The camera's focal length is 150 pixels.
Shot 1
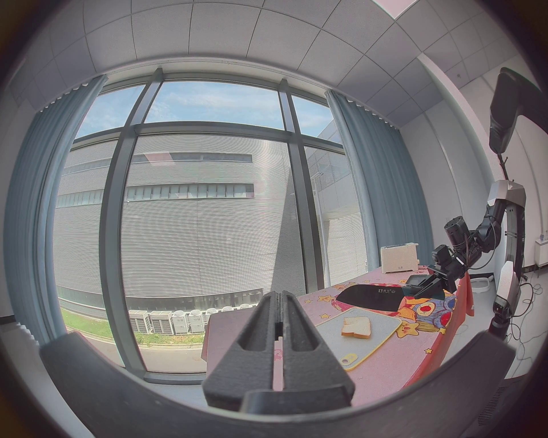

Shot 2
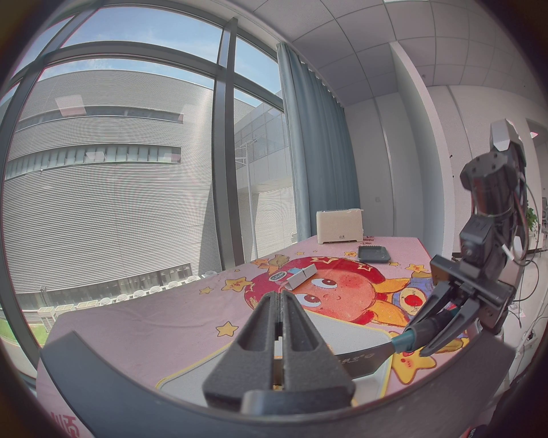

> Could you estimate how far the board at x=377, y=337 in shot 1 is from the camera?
Roughly 267 mm.
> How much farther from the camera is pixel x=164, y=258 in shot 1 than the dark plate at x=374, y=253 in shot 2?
391 mm.
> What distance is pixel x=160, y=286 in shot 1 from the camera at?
Roughly 809 mm.
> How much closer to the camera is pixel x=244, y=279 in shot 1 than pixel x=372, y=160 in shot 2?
1478 mm.
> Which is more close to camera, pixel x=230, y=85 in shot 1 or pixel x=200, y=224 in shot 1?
Pixel x=200, y=224 in shot 1.
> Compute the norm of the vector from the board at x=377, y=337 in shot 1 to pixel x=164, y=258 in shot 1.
Roughly 1155 mm.
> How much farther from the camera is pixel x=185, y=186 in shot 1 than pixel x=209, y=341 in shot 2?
790 mm.
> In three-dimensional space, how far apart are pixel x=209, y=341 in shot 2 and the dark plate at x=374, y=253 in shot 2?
Roughly 540 mm.
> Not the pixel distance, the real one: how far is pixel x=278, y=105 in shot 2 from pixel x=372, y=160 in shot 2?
Roughly 2215 mm.
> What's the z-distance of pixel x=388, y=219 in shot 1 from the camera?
Roughly 1269 mm.
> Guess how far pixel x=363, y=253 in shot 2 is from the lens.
Roughly 485 mm.
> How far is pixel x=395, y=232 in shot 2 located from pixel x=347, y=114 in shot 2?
Roughly 2615 mm.
